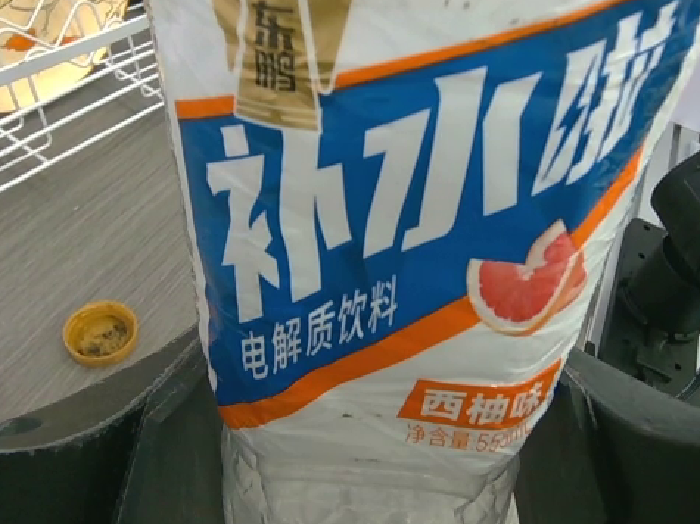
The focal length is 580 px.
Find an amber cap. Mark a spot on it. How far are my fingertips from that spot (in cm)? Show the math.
Where the fingertips would meet: at (371, 319), depth: about 14.9 cm
Amber cap: at (100, 331), depth: about 35.2 cm
Forward = object depth - fingertip depth = 35.2 - 14.9 = 20.3 cm
Right of the fingertips: about -17.0 cm
Down from the fingertips: about 3.3 cm
Straight-line distance = sqrt(forward^2 + right^2 + down^2) = sqrt(20.3^2 + (-17.0)^2 + 3.3^2) = 26.7 cm
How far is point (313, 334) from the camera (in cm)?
8.0
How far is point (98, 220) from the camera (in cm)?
40.8
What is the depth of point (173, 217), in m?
0.424
